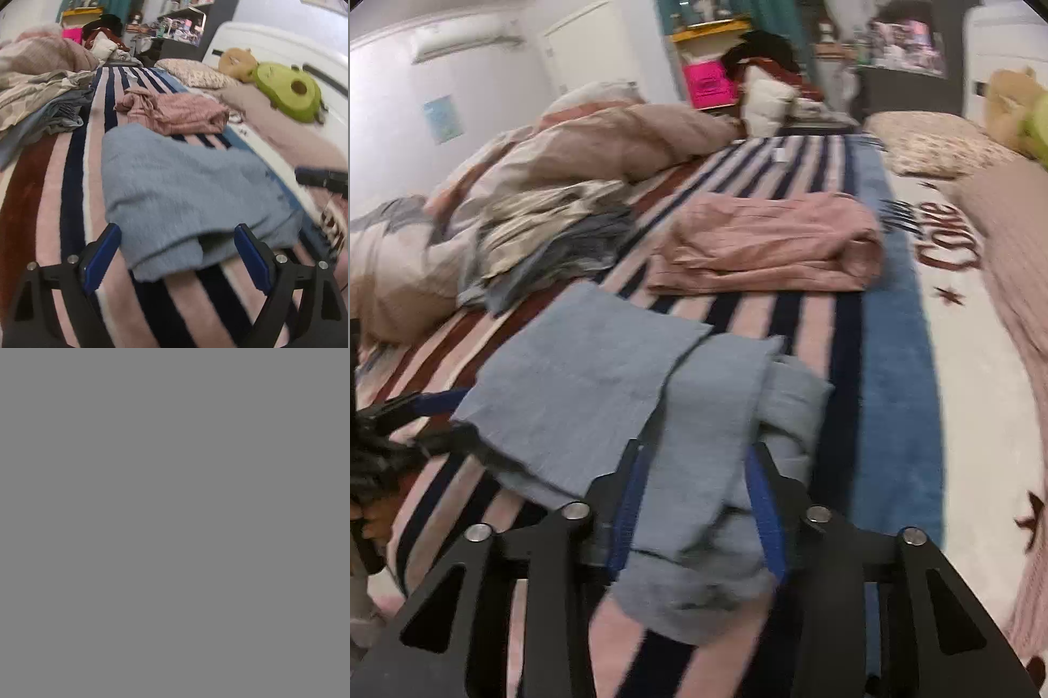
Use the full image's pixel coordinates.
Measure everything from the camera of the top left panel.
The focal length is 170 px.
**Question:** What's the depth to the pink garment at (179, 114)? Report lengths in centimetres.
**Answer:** 35.8 cm

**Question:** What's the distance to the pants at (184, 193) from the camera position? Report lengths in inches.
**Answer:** 5.8 in

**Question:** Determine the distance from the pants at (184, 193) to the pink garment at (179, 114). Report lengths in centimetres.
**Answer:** 26.1 cm

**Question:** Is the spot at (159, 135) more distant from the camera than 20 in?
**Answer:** No

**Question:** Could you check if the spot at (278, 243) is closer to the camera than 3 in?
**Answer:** No

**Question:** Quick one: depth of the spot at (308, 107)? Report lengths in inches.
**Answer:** 18.9 in

